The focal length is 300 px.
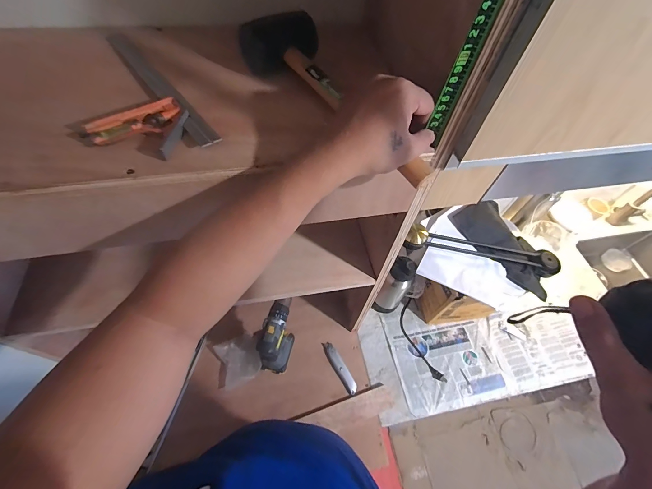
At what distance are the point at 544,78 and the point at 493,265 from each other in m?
0.646

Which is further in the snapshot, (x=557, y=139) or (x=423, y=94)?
(x=557, y=139)

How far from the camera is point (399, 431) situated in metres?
1.566

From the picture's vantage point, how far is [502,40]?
26.3 cm

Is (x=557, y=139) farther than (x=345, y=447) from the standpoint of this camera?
No

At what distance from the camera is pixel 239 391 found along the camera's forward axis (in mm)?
830

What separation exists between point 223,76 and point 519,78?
0.353 metres

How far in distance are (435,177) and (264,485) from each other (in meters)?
0.383

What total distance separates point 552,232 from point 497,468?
1216 mm

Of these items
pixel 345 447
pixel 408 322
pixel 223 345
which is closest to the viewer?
pixel 345 447

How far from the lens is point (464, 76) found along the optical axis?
28.7cm

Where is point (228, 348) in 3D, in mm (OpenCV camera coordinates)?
(-284, 302, 888)

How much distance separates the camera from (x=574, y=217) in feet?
3.997

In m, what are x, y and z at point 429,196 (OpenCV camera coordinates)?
(0.146, -0.068, 0.429)

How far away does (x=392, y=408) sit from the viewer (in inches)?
32.65

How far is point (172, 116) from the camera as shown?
34.4cm

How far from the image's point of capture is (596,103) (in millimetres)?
319

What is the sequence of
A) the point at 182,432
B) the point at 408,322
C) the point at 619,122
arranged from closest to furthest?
the point at 619,122 → the point at 182,432 → the point at 408,322

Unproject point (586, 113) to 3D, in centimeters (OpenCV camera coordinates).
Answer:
(28.2, -14.1, 32.8)

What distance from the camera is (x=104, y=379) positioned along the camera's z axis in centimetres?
24.3

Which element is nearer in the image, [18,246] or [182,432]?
[18,246]

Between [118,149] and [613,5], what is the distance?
463 mm

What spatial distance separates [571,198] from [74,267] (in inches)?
64.53
